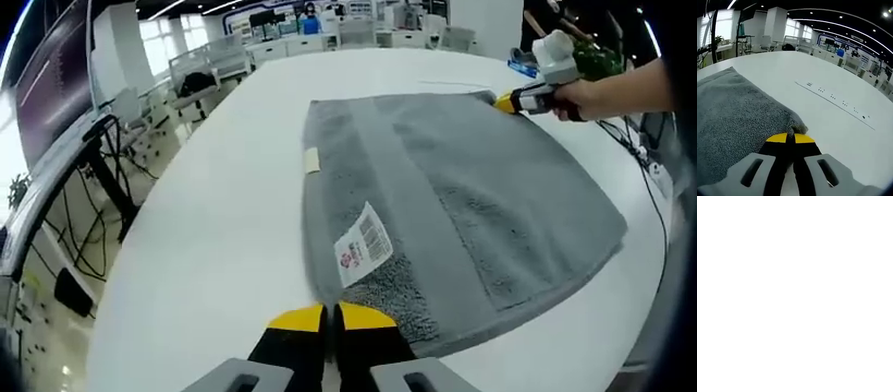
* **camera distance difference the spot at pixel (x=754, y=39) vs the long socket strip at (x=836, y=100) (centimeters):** 319
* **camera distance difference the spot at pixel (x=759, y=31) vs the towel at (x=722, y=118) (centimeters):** 321
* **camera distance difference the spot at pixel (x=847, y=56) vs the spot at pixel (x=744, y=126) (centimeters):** 181
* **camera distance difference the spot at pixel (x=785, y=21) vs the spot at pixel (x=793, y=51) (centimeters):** 236
